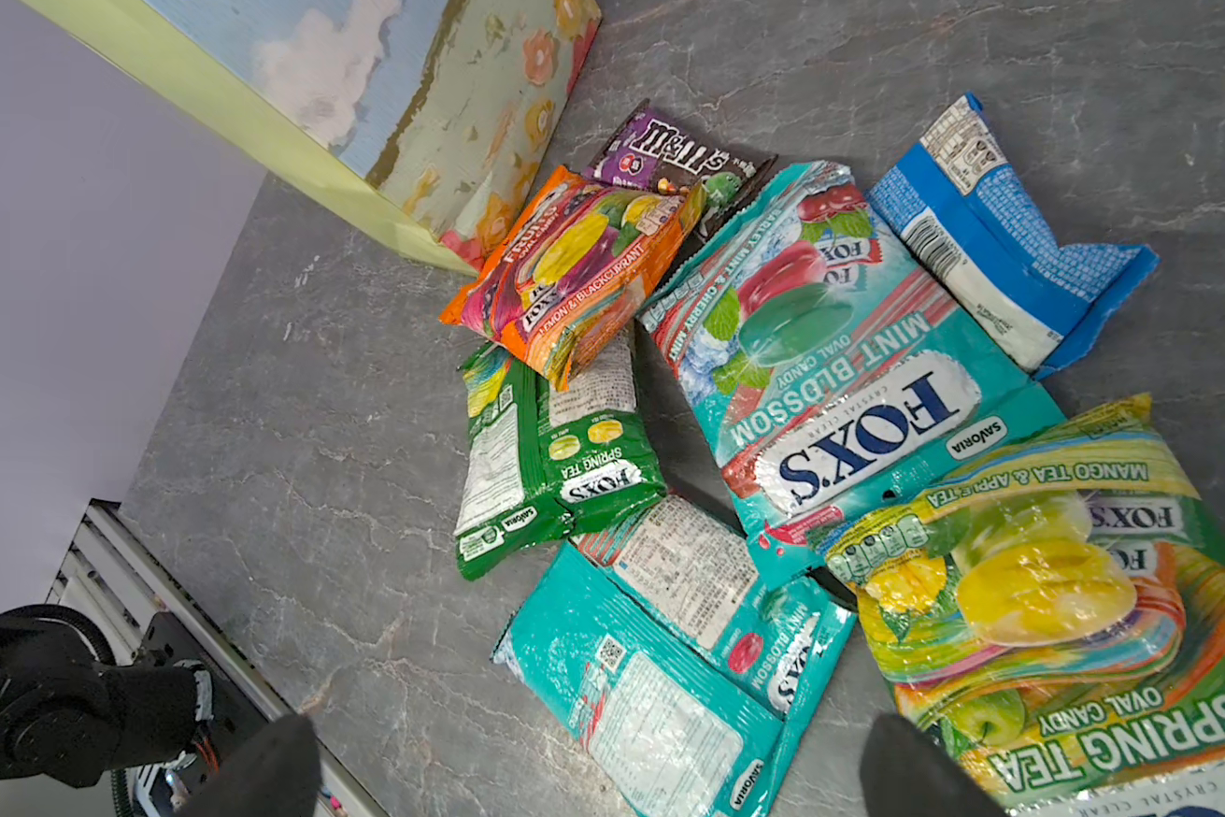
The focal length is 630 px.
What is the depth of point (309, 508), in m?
0.49
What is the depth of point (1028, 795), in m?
0.21
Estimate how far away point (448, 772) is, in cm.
36.0
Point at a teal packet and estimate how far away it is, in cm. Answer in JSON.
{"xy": [668, 725], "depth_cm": 27.5}
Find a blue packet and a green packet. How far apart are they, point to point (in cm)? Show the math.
Blue packet: at (1042, 293), depth ≈ 25.1 cm
Green packet: at (562, 468), depth ≈ 32.0 cm
Difference in the image plane ≈ 20.6 cm
Depth difference = 32.0 - 25.1 = 6.9 cm
Total distance = √(difference in the image plane² + depth difference²) = √(20.6² + 6.9²) = 21.7 cm
